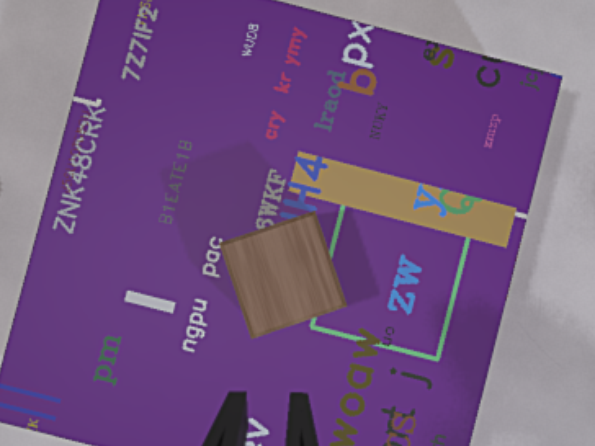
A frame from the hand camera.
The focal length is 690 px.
what depth is the box located at [249, 151] at roughly 0.258 m
How far is the block located at [283, 275] located from the box located at [249, 151]? roughly 0.057 m
I'd like the distance from the camera to pixel [586, 221]. roughly 0.313 m
How far does pixel [520, 329] lie from the point of view of this shot? roughly 0.312 m
Can you tell how far pixel [162, 102] is from the camera? roughly 0.259 m
Give me the range from the camera to the block located at [283, 275]. roughly 0.223 m
